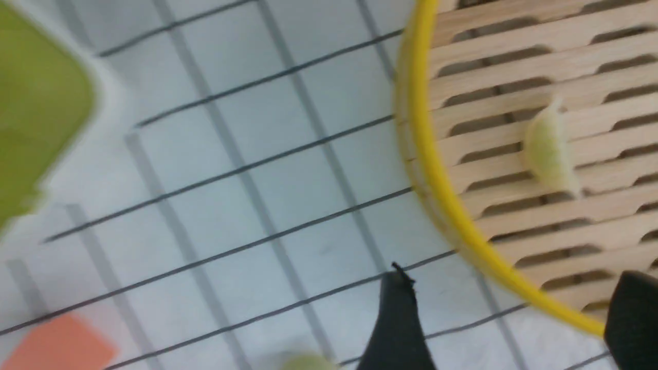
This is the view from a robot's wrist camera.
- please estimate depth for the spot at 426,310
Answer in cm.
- 9.6 cm
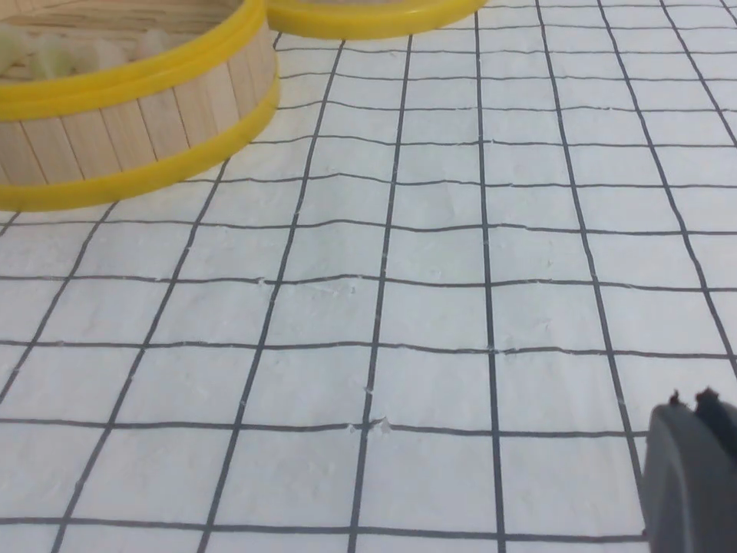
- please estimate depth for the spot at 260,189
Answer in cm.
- 39.1 cm
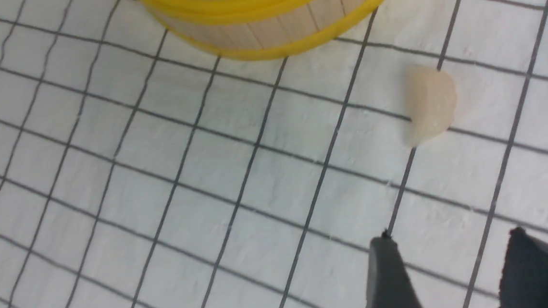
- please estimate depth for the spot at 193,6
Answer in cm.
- 25.5 cm
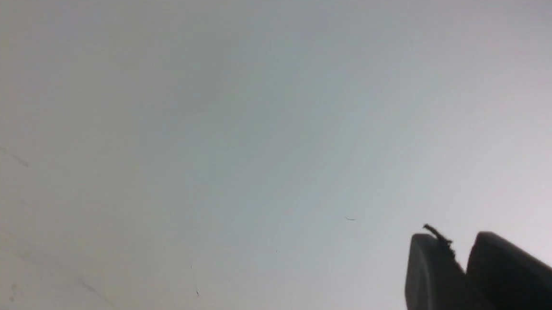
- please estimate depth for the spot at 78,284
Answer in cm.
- 53.7 cm
